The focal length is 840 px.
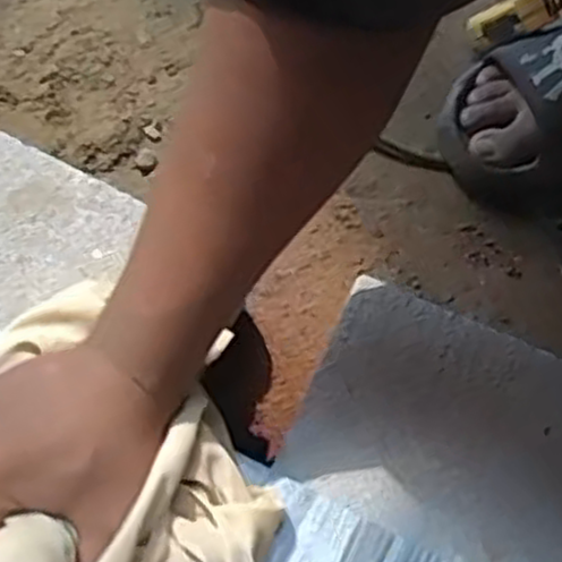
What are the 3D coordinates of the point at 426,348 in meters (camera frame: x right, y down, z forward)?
(0.090, 0.041, 0.515)

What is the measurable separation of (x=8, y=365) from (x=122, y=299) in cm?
8.8

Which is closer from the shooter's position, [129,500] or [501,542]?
[129,500]

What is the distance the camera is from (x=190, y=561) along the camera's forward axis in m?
0.397

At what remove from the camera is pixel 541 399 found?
1.656ft

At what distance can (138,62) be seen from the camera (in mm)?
707

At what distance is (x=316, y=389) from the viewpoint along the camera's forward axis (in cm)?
49.9

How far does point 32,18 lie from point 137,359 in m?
0.437

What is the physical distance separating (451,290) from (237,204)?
10.60 inches

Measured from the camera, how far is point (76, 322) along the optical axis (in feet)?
1.557

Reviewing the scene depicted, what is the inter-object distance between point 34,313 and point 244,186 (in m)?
0.156

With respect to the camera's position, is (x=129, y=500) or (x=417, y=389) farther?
(x=417, y=389)

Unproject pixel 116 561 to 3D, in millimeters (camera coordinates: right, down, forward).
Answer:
(-71, 121, 374)

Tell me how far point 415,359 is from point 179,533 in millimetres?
179

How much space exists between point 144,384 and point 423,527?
175 mm

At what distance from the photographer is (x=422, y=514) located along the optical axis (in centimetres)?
46.5

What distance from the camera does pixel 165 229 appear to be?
39.4cm

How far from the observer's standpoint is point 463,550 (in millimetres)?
459

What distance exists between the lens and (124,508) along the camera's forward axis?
0.400m

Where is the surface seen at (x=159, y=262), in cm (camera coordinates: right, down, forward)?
(-5.7, -0.9, 39.8)
